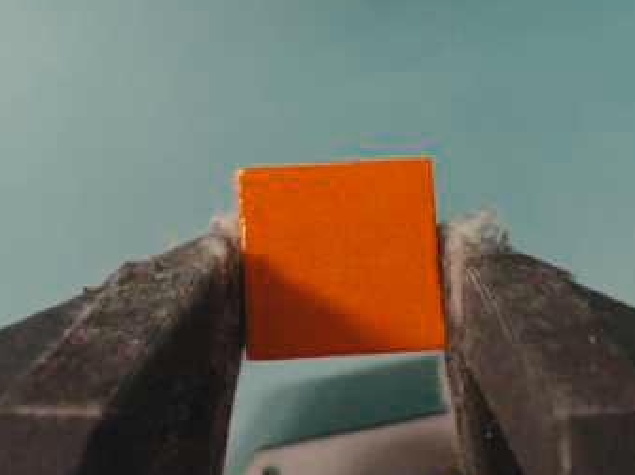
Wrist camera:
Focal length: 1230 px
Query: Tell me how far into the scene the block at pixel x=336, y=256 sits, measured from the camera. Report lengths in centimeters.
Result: 15.7 centimeters
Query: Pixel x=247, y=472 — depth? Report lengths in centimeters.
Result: 34.6 centimeters
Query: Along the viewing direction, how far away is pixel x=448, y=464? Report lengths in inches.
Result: 13.1 inches
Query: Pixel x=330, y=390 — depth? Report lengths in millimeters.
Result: 353 millimeters
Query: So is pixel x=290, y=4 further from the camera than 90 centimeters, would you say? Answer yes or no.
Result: no
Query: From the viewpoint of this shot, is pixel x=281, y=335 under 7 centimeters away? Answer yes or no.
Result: no
